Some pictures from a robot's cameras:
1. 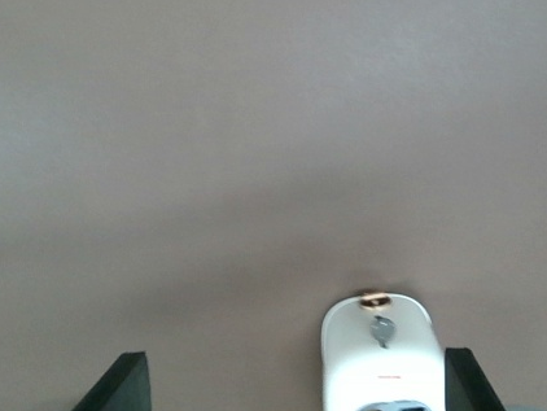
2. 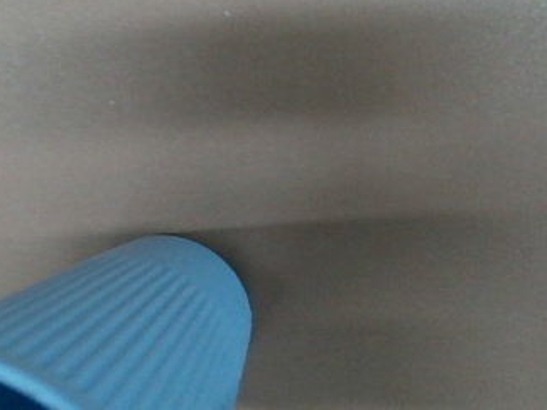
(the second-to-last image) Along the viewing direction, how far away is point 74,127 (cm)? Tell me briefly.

That's 65.0 cm.

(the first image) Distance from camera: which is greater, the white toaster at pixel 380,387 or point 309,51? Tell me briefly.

That would be point 309,51.

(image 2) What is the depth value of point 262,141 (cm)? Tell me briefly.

About 20.1 cm.

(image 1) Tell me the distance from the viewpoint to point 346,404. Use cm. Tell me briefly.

It's about 48.8 cm away.

